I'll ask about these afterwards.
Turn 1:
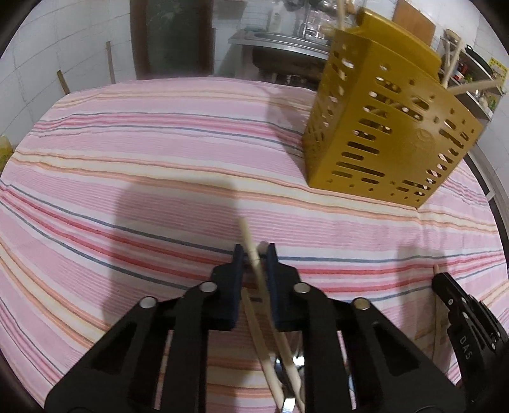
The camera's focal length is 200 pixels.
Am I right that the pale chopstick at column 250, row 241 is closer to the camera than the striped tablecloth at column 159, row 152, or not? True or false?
true
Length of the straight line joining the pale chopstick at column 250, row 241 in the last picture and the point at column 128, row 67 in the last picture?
around 1.785 metres
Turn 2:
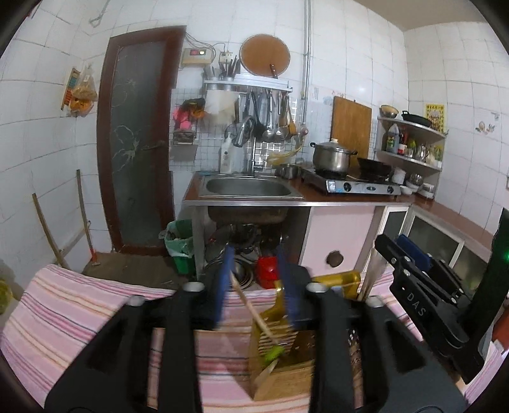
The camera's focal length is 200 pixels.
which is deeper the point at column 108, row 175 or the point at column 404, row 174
the point at column 404, row 174
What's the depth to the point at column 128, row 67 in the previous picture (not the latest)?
around 1.065 metres
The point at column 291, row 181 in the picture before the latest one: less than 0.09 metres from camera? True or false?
false
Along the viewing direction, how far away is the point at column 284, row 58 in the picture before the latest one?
around 0.708 metres
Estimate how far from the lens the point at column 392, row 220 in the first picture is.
around 0.154 metres
